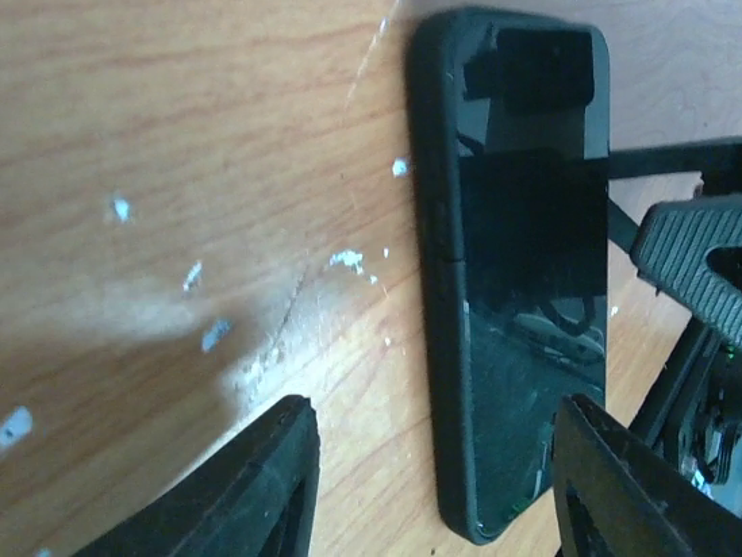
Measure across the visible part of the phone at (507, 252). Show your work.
Real span ≈ 15.0 cm
Endpoints: (507, 12), (507, 525)
Span in the image = 525 − 12 = 513 px
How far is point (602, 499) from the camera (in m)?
0.069
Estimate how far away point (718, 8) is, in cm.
35.2
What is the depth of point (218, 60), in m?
0.090
